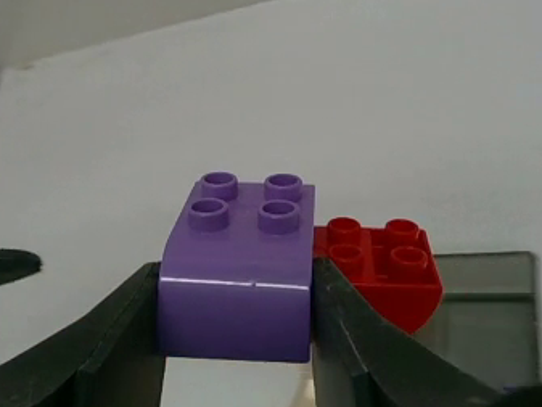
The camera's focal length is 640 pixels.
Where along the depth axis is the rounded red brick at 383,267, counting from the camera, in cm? ~16.9 centimetres
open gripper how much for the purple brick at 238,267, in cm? ~3.1 centimetres
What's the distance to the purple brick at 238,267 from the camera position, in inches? ~5.1 inches
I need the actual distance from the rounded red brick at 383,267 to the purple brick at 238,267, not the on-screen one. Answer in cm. ~5.3 centimetres
